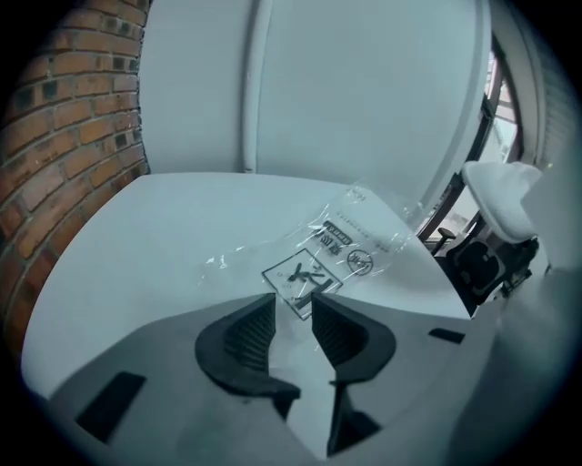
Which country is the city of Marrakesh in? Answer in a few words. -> Morocco
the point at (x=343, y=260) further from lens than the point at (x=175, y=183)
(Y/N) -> N
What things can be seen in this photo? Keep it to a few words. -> Clear printed plastic bag, white table, brick wall, white panels, gripper, black and white chair
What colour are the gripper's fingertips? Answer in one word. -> Black
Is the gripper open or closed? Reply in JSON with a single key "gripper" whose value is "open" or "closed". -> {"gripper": "open"}
